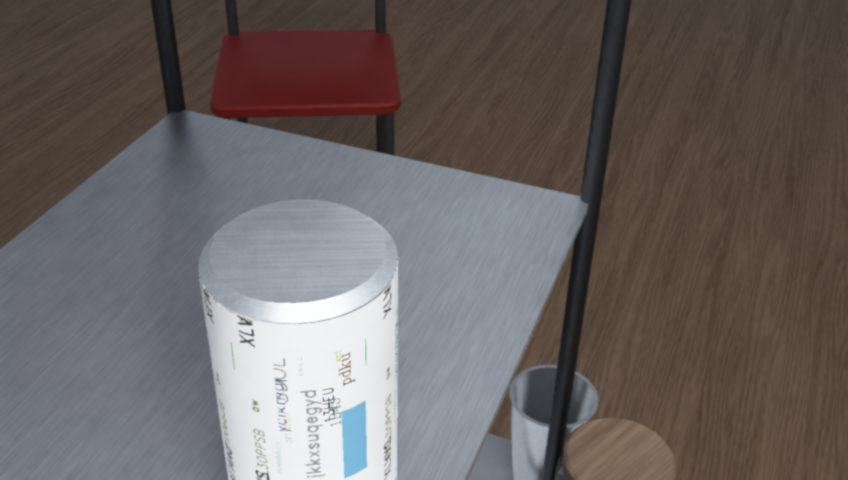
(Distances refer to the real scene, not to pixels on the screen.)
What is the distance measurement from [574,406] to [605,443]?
13.1cm

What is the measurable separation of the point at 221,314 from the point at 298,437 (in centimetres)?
5.2

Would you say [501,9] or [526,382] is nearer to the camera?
[526,382]

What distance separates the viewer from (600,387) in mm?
2171

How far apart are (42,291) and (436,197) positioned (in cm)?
22.0

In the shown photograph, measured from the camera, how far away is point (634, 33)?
3.709 m

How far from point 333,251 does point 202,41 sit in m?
3.419

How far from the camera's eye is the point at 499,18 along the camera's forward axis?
379.6cm

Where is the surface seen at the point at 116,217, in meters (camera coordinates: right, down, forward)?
(-0.172, -0.013, 0.549)

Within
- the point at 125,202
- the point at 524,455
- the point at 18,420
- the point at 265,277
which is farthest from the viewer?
the point at 524,455

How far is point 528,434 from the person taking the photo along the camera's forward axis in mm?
733

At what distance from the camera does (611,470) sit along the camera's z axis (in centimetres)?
62.6

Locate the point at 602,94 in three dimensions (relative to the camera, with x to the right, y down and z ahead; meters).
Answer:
(0.096, -0.078, 0.529)

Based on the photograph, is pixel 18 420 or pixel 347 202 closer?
pixel 18 420

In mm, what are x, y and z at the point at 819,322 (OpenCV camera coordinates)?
(953, 199, 2366)

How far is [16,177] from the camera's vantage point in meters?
2.812

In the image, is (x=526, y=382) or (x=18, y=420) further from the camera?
(x=526, y=382)

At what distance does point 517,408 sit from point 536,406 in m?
0.059

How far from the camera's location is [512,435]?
761 millimetres

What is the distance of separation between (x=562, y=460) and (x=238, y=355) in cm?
37.9

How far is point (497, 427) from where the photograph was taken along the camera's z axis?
206.8cm

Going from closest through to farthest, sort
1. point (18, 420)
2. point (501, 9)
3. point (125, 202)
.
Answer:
point (18, 420) < point (125, 202) < point (501, 9)

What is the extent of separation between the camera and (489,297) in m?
0.499
